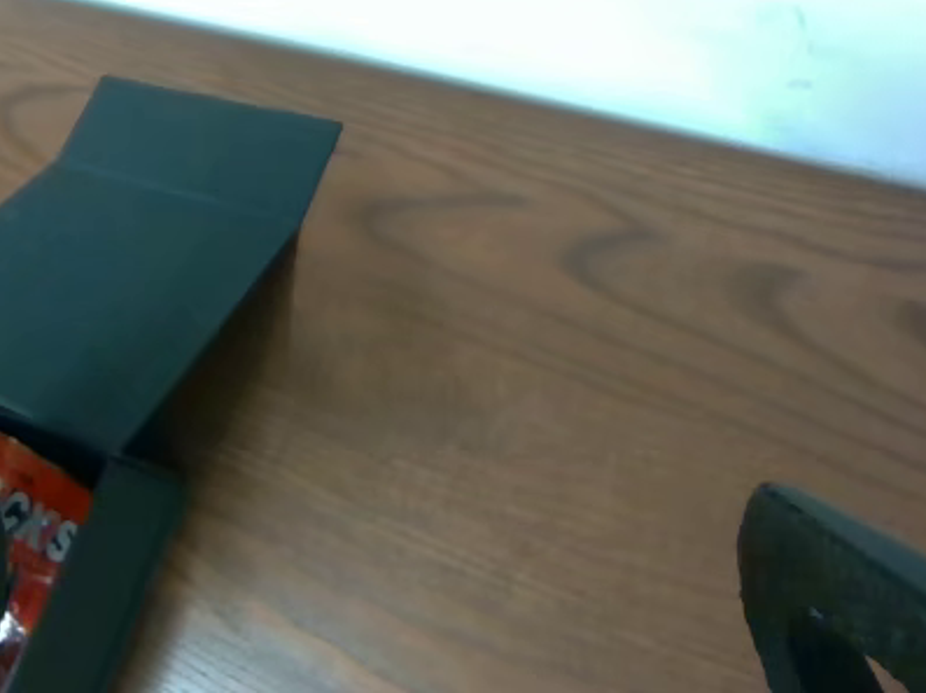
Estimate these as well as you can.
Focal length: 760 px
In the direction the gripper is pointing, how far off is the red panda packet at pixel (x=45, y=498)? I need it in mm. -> 236mm
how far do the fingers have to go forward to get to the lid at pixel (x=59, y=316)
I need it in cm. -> 30.5cm
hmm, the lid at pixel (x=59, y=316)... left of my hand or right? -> left
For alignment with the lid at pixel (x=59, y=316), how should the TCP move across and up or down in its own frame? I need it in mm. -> left 173mm, down 131mm
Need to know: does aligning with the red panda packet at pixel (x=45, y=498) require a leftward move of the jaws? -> yes
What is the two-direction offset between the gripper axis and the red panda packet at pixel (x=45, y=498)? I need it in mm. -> left 167mm, down 202mm
